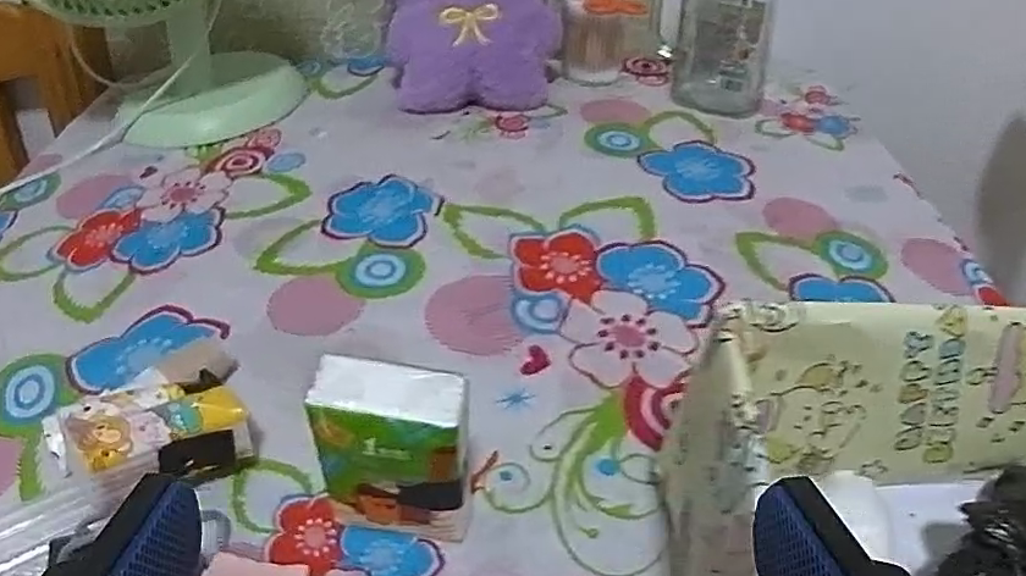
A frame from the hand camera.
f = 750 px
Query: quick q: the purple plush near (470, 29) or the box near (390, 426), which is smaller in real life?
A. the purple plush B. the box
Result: B
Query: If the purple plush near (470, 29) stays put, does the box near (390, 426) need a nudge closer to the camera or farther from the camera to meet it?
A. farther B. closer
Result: A
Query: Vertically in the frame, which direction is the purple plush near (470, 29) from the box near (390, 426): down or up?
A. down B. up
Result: B
